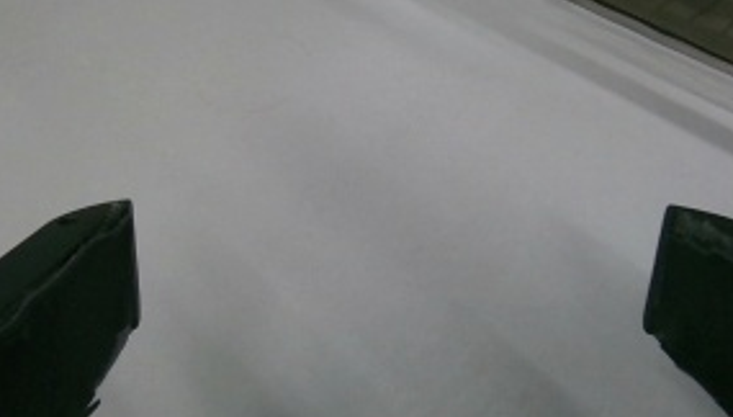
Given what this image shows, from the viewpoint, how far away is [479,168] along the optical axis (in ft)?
0.498

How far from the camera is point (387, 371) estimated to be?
0.120 meters

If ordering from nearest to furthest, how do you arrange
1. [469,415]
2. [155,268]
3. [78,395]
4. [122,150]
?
[78,395], [469,415], [155,268], [122,150]

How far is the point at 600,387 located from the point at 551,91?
0.288 ft

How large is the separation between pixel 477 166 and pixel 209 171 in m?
0.073

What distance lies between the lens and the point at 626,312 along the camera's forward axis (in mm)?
128

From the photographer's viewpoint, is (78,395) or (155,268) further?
(155,268)

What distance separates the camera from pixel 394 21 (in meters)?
0.189

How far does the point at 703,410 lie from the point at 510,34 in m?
0.120

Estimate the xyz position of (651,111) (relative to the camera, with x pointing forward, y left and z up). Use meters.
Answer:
(0.163, -0.081, 0.028)

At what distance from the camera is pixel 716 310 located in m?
0.074

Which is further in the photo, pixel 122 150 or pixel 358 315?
pixel 122 150

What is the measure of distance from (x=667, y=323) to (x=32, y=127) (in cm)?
17.3

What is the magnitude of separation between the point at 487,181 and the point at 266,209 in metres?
0.059

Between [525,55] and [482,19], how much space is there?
22mm

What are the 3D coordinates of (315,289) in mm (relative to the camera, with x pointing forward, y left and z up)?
(132, 12, -19)

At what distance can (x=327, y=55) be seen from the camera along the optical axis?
18.0 centimetres

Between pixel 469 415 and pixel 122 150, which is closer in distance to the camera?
pixel 469 415

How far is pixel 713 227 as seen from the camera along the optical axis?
0.074m

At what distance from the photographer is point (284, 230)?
0.142 meters

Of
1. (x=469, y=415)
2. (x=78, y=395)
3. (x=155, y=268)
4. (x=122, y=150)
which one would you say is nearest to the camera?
(x=78, y=395)

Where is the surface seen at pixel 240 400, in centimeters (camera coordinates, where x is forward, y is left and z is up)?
(11.7, 2.6, -4.0)

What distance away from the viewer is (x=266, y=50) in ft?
0.601
